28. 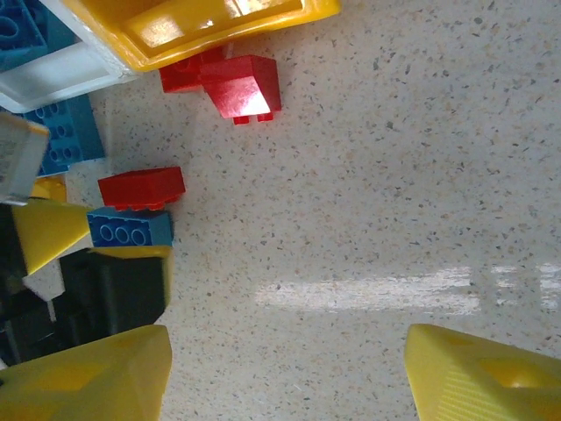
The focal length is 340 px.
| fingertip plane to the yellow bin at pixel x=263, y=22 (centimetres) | 11.6 |
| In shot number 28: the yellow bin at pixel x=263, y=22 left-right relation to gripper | left |
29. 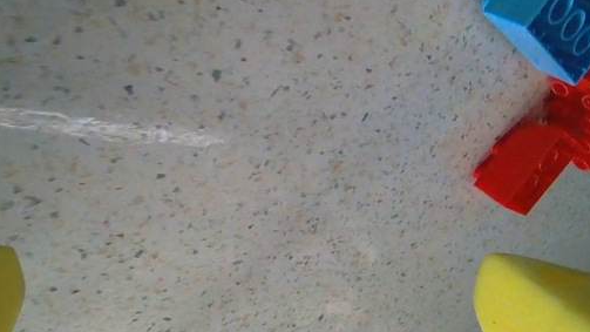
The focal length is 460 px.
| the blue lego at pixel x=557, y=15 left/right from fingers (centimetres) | right: 12.0 |
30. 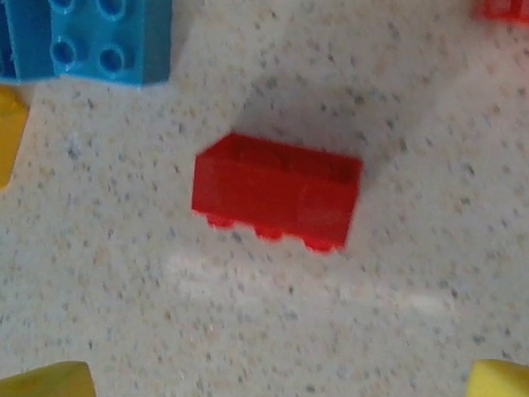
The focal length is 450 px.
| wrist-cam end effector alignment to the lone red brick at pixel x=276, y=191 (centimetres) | left: 0.0 and up: 2.2 |
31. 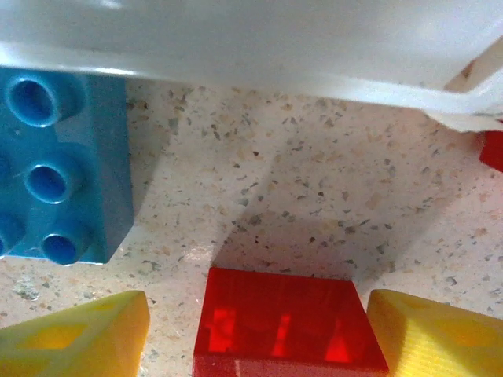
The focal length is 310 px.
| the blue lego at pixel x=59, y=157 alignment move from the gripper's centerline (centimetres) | left: 4.0 and up: 5.1 |
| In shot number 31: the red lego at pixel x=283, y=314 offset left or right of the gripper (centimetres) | right: 0.7 |
